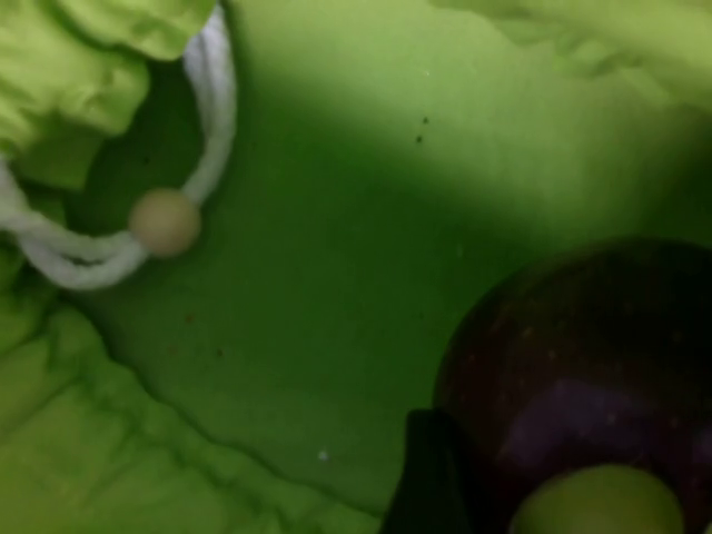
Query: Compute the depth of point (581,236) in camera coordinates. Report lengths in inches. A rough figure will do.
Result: 7 in
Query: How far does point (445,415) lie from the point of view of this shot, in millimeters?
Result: 111 mm
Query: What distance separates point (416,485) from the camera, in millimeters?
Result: 89 mm
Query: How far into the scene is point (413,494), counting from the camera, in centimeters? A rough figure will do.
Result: 9 cm
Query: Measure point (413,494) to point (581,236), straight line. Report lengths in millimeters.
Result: 108 mm
